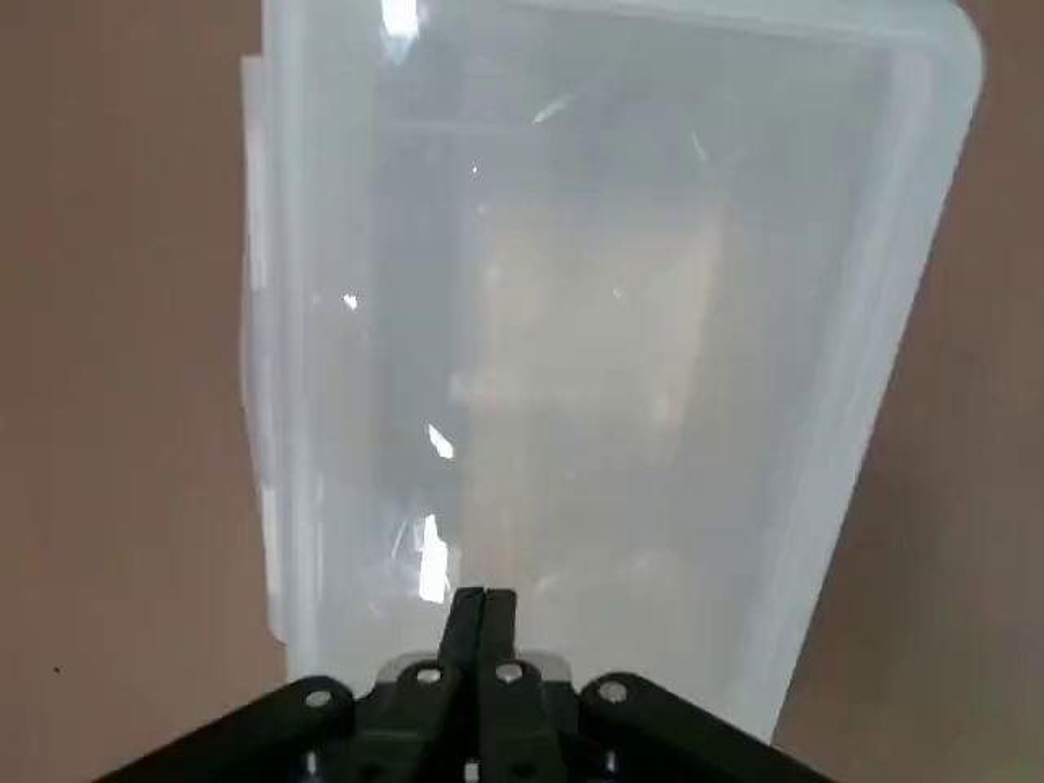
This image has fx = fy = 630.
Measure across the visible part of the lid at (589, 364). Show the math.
Physical size ≈ 28.0 cm
Edge pixels: (251, 358), (887, 370)
Size in pixels = √((887 - 251)² + (370 - 358)²) = 636 px
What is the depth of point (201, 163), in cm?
25.1
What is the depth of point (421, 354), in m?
0.26
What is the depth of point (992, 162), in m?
0.25
